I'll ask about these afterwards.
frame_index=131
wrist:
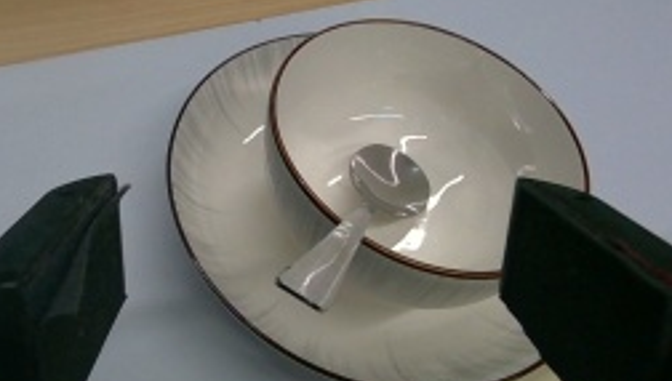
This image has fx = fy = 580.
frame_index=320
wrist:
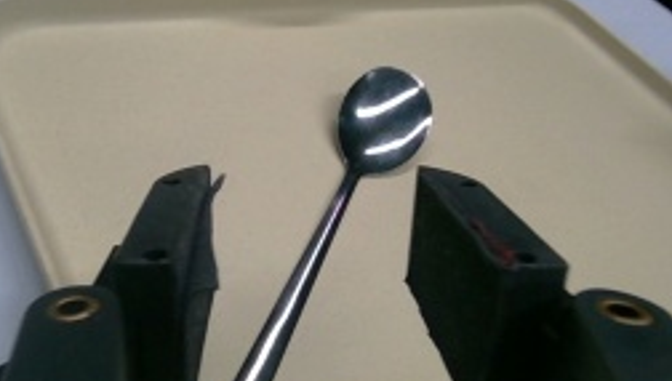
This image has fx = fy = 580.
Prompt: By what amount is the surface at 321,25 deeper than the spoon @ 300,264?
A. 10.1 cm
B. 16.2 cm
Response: A

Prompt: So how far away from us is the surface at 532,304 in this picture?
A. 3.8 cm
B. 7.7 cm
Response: B

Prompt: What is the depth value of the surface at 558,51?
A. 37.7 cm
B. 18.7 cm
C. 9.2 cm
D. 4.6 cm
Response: A

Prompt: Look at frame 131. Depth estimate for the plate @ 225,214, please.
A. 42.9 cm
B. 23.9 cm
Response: B

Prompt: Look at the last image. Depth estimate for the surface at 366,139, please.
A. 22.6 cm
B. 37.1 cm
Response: A

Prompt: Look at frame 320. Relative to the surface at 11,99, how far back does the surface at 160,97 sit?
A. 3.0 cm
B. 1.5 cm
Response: A

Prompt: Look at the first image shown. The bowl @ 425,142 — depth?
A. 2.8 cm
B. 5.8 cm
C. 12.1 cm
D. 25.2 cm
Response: D

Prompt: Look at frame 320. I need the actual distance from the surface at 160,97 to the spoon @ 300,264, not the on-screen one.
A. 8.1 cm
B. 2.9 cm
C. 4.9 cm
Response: A

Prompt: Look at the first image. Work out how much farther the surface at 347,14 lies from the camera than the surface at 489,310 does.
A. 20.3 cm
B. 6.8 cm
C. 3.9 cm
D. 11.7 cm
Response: D

